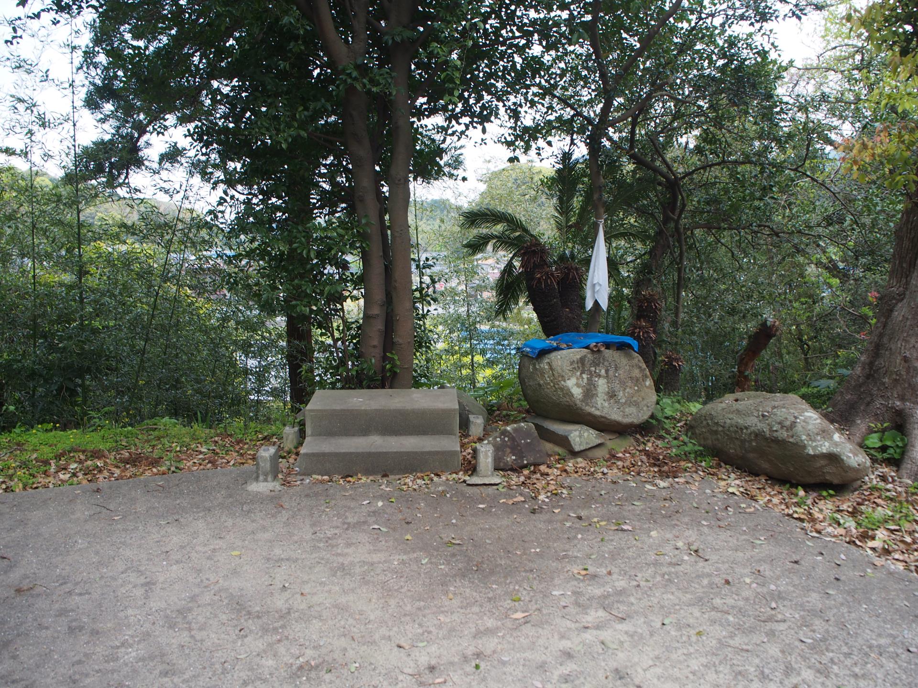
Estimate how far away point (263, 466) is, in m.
4.777
